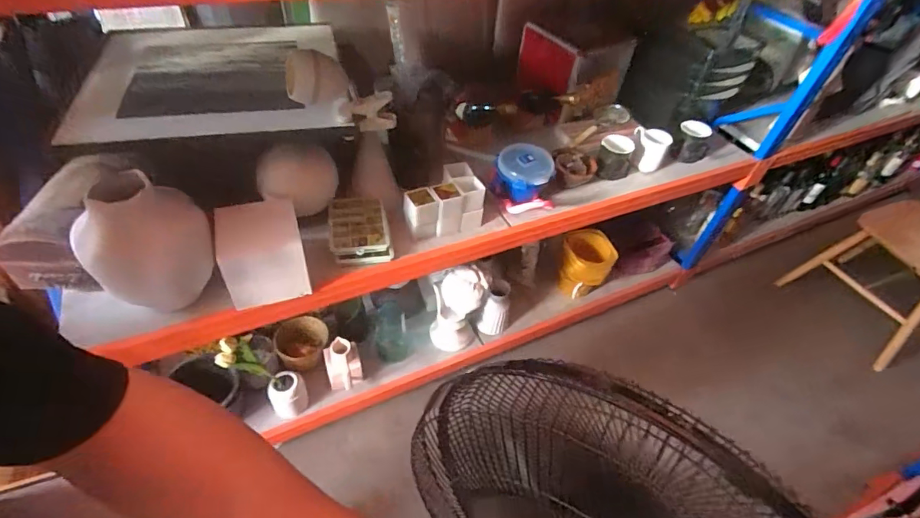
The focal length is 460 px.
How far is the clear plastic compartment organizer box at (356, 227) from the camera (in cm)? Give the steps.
Edges: (359, 197), (359, 265)
Real size ≈ 15.4 cm
Size in the image = 265 - 197 = 68 px
Distance from the camera = focal length · real size / size in the image = 460 · 15.4 / 68 = 104.2 cm
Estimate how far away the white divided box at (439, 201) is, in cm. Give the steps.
Edges: (403, 201), (484, 201)
Real size ≈ 19.3 cm
Size in the image = 484 - 403 = 81 px
Distance from the camera = focal length · real size / size in the image = 460 · 19.3 / 81 = 109.6 cm
